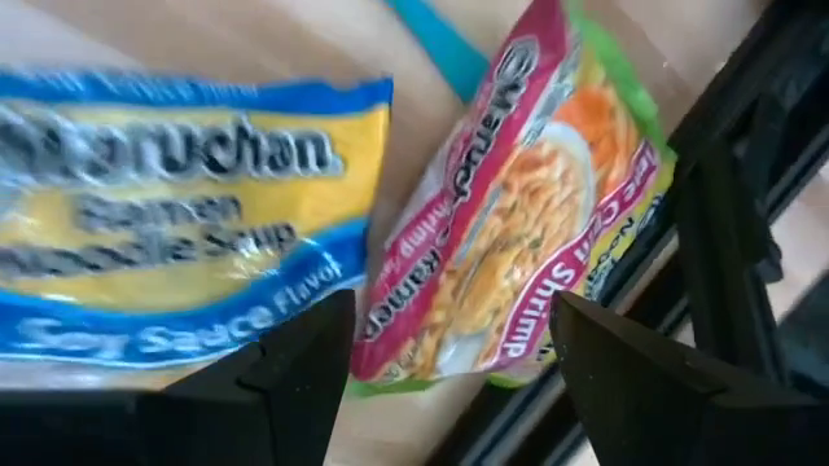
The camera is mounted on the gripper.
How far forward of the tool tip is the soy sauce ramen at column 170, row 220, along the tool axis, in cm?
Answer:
0.5 centimetres
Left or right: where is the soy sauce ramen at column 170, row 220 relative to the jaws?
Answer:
left
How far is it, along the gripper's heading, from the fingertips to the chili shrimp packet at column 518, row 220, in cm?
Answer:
2.9 centimetres
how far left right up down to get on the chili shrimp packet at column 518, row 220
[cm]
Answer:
right: 2.2 centimetres; up: 1.4 centimetres
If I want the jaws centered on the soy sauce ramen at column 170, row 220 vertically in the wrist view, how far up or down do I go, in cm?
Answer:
up: 2.2 centimetres
